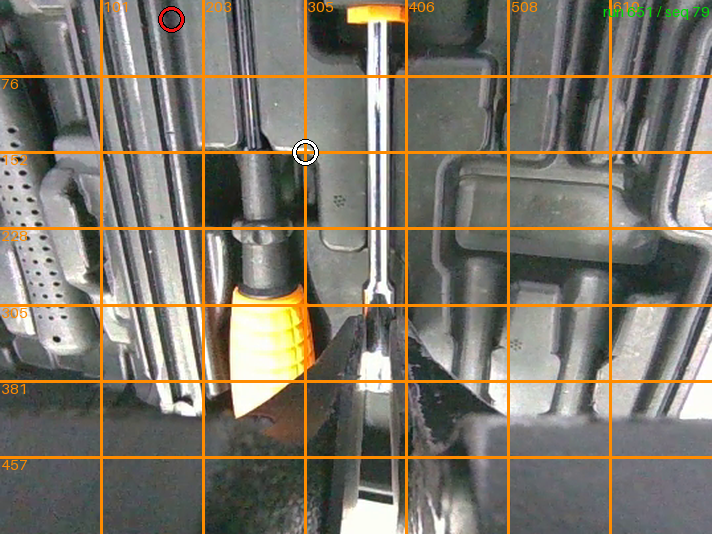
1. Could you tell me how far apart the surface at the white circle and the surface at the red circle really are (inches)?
1.8 in
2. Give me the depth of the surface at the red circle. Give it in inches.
5.2 in
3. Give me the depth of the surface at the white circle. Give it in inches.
5.4 in
